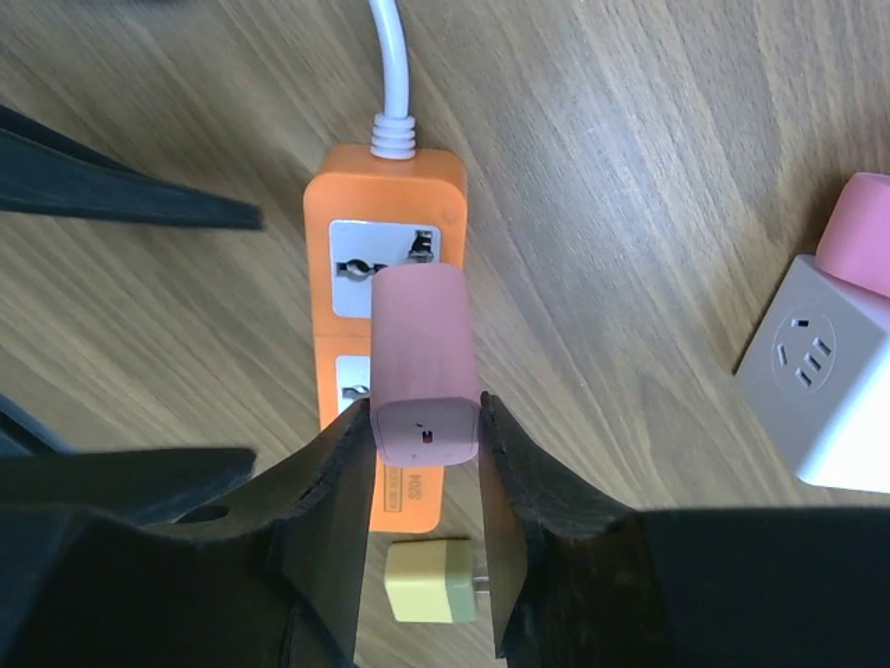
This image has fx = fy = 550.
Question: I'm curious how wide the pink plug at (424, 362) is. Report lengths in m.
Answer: 0.027 m

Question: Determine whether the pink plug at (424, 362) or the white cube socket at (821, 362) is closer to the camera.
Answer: the pink plug

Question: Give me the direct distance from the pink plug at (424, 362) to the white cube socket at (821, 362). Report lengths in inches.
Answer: 5.3 in

